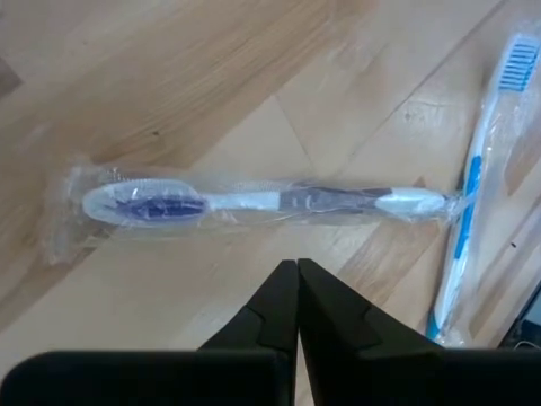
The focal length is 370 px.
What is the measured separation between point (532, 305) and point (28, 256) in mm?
420

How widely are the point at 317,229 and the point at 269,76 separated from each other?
6.6cm

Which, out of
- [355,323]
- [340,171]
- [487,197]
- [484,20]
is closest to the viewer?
[355,323]

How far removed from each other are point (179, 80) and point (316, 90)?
53mm

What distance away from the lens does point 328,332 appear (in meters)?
0.07

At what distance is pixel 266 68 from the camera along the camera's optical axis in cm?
12.2

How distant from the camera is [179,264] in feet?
0.40

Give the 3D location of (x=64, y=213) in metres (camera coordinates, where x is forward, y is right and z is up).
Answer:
(0.097, -0.055, -0.003)

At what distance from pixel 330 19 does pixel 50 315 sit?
0.435 ft

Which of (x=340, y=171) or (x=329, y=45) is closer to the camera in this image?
(x=329, y=45)

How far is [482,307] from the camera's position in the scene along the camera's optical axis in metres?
0.28

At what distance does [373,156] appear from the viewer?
0.539ft

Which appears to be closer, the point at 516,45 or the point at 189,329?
the point at 189,329

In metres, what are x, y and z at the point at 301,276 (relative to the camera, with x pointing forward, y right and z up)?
(0.091, 0.008, -0.018)

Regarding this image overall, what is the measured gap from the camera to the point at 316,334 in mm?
80

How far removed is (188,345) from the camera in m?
0.13

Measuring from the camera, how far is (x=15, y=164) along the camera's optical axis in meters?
0.09

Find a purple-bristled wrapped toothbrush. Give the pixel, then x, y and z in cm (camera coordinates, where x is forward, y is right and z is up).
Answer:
(254, 203), at (12.7, -0.6, 0.0)
